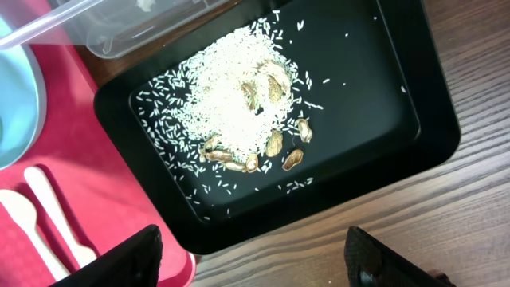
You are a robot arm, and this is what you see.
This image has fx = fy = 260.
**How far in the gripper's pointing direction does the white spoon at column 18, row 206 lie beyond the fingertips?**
6.3 inches

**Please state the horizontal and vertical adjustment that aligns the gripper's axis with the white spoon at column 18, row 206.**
10.5 inches left, then 4.5 inches down

